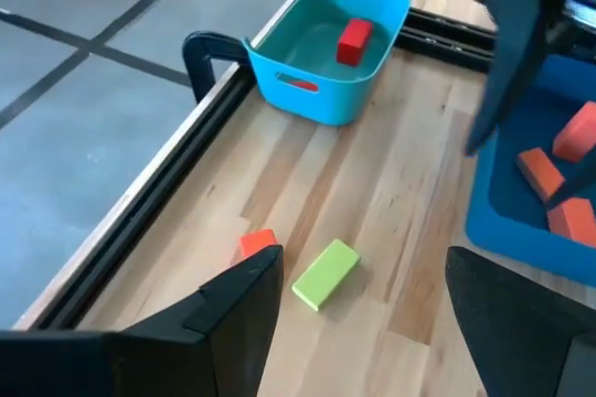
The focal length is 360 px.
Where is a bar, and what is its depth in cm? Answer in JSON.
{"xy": [323, 271], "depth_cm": 30.9}
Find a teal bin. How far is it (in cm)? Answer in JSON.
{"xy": [273, 73], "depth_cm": 36.4}
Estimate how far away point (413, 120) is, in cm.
42.8
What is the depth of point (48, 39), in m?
1.695
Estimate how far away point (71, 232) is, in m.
1.202
